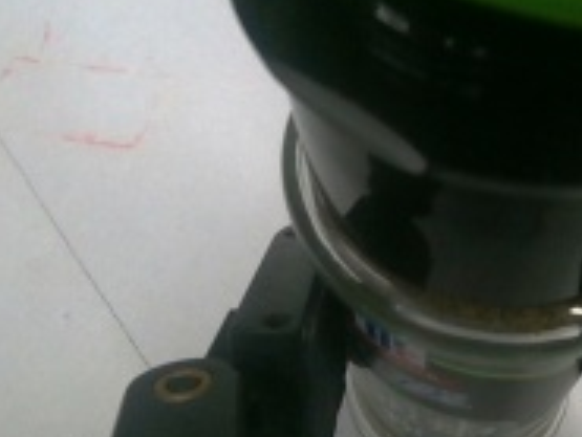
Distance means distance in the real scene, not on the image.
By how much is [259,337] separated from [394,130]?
0.111ft

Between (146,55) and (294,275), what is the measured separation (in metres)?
0.12

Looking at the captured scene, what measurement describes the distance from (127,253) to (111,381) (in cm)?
2.9

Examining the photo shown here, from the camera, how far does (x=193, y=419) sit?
6.4 cm

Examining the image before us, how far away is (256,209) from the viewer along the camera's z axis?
0.516 feet

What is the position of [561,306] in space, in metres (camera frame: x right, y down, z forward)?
(0.024, 0.008, 0.058)

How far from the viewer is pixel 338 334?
3.32 inches

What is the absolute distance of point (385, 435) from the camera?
10.5 cm

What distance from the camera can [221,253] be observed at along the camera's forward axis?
6.03 inches

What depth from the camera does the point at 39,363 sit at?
147 mm

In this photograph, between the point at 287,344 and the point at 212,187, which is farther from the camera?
the point at 212,187

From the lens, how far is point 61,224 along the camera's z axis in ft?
0.54

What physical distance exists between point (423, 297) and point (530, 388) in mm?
20

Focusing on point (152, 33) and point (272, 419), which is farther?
point (152, 33)

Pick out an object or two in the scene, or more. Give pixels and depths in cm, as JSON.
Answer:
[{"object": "jar", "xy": [457, 388], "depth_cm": 6.8}]

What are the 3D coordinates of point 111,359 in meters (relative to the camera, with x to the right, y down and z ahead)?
(-0.035, 0.029, 0.145)

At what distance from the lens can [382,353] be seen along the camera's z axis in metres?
0.07

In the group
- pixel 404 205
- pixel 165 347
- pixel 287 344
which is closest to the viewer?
pixel 404 205
